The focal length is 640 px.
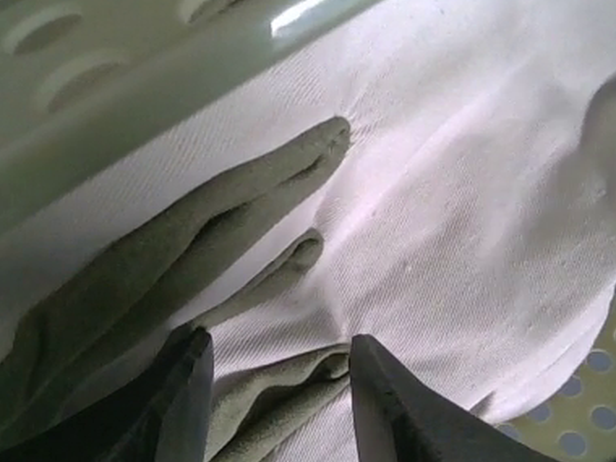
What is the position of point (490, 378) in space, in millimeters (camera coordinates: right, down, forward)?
(49, 40, 170)

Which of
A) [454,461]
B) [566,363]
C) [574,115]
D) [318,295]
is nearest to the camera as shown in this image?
[454,461]

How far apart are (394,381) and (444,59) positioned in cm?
6.2

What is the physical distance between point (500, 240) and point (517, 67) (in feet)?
0.138

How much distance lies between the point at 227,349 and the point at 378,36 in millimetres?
71

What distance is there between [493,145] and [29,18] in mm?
113

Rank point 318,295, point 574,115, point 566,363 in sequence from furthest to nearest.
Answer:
point 566,363 > point 574,115 > point 318,295

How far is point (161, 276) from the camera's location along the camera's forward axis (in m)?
0.102

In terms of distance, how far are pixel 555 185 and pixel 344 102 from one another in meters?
0.079

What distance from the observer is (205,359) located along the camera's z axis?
128mm

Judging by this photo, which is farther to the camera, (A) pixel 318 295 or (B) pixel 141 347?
(A) pixel 318 295

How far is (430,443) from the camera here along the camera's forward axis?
8.1cm

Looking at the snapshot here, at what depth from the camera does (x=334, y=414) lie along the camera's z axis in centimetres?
15.8

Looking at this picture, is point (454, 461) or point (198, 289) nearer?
point (454, 461)

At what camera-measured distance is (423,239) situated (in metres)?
0.153

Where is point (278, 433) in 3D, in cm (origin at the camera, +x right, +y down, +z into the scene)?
(-0.7, 4.9, 15.1)

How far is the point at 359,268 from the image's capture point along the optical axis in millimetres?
147

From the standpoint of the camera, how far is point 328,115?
0.112 metres

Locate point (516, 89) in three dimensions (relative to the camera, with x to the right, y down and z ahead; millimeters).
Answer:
(48, -32, 150)

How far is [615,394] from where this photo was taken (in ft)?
0.723

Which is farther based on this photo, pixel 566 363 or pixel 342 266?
pixel 566 363

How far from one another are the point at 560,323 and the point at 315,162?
0.099m

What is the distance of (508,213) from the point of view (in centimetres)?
16.1
